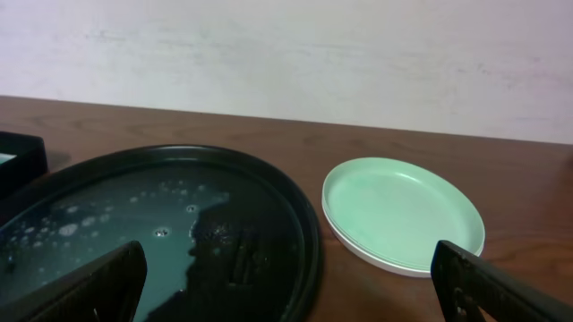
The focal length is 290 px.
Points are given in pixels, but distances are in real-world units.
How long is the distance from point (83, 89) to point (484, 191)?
0.782 metres

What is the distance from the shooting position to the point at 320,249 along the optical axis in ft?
0.965

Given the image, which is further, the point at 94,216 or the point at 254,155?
the point at 254,155

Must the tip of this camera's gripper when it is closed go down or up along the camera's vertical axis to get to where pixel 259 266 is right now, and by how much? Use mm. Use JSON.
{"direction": "down", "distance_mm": 71}

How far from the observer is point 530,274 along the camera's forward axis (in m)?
0.303

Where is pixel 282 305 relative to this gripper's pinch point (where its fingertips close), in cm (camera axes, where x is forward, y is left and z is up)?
(15.9, 0.1, -9.3)

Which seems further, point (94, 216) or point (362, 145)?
point (362, 145)

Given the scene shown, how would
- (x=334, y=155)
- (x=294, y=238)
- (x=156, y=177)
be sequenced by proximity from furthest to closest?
(x=334, y=155) → (x=156, y=177) → (x=294, y=238)

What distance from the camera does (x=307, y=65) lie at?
556 millimetres

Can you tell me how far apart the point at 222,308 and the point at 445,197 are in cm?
31.1

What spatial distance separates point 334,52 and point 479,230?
375mm

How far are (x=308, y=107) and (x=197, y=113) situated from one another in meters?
0.237

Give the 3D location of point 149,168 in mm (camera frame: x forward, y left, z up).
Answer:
(421, 195, -13)

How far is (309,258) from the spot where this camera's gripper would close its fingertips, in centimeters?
20.6

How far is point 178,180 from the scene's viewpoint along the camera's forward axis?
401 mm

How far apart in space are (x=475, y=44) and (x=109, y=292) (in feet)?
2.057

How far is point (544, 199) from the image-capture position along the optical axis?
0.418 m

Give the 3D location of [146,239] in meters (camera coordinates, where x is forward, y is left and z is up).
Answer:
(0.310, 0.148, -0.085)

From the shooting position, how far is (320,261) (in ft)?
0.937

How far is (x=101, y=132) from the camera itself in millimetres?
524

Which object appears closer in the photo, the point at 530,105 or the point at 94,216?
the point at 94,216

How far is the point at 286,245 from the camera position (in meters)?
0.311

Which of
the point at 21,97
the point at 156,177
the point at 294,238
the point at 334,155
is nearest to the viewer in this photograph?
the point at 294,238

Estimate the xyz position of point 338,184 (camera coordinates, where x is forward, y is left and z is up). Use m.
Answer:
(0.399, -0.075, -0.034)

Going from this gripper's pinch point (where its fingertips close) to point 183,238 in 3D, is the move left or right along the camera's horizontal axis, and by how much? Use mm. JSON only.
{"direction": "left", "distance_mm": 108}

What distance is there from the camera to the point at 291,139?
542 mm

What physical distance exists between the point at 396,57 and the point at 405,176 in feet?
0.790
